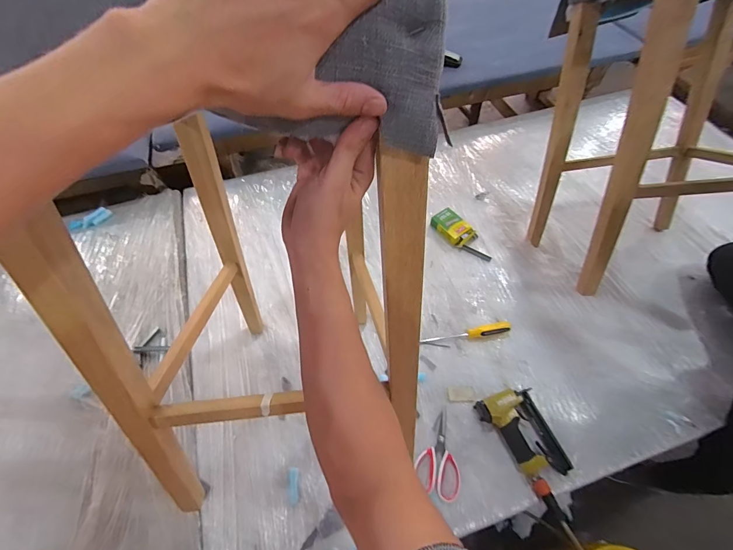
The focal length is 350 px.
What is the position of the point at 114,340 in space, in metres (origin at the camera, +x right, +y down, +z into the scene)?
(-0.289, 0.075, 0.406)

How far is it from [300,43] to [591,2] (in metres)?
0.922

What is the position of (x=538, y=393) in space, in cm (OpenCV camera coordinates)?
(41.6, 28.6, 85.4)

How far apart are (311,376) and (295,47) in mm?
265

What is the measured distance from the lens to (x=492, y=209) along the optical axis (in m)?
1.173

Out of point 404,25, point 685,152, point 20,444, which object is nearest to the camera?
point 404,25

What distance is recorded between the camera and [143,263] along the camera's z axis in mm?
1051

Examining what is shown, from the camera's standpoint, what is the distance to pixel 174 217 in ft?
3.815

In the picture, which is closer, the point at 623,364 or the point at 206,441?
the point at 206,441

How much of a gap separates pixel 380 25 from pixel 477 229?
0.956m

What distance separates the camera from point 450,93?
137.7cm

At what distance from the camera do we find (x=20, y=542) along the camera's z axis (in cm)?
70.7

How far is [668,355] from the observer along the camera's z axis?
89.3 cm

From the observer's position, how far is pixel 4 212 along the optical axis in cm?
17.3

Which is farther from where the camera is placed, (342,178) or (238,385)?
(238,385)

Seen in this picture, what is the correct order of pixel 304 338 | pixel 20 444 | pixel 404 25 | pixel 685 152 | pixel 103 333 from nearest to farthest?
1. pixel 404 25
2. pixel 304 338
3. pixel 103 333
4. pixel 20 444
5. pixel 685 152

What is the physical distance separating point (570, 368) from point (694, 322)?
1.373 ft

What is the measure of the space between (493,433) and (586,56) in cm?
92.5

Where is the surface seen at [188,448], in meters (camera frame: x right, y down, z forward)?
(-0.399, 0.389, 0.794)

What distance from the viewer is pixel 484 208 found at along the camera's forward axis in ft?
3.859

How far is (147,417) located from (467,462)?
0.635m

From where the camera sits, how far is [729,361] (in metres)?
0.871

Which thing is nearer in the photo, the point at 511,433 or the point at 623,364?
the point at 511,433
